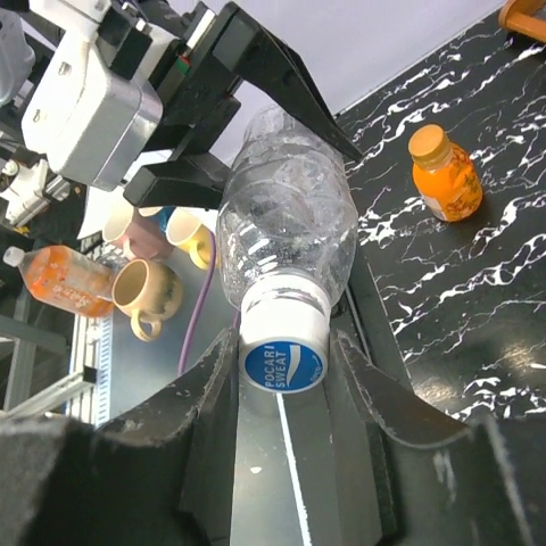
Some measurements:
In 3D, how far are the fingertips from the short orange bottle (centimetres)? Roughly 39 cm.
